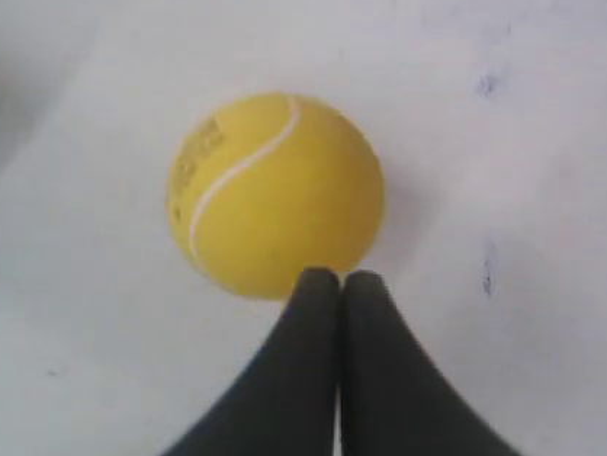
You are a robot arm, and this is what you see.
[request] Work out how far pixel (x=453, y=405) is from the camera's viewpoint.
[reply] 3.3 inches
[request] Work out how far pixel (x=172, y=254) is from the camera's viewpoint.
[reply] 9.1 inches
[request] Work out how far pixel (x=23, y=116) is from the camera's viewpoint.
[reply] 8.7 inches
